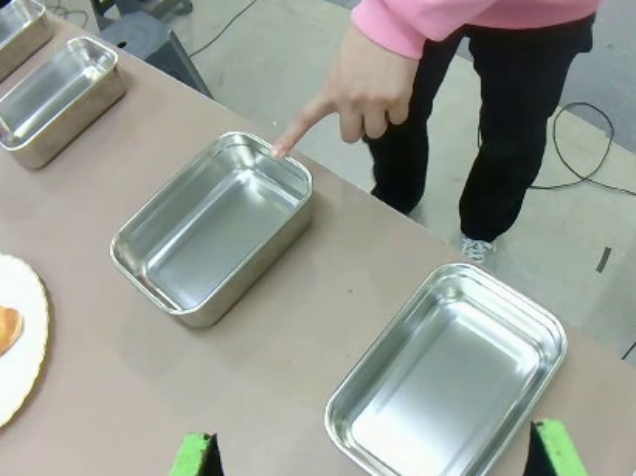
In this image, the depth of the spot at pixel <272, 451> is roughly 45 centimetres.
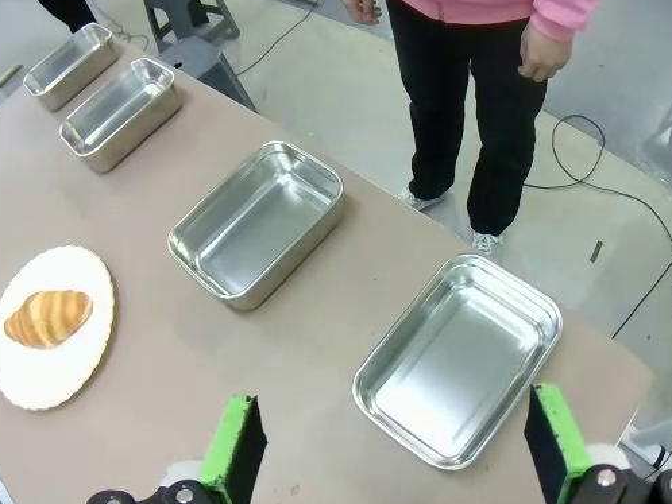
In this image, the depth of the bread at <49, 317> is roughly 51 centimetres.
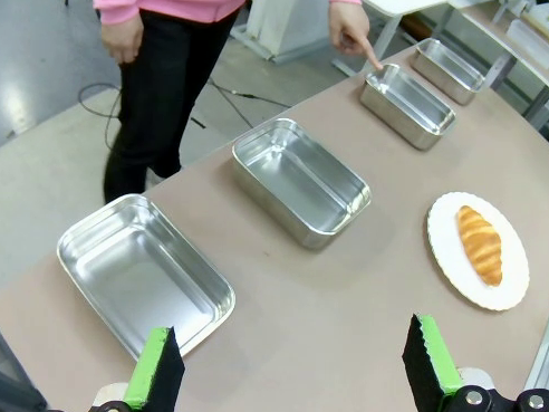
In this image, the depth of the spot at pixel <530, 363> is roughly 53 centimetres.
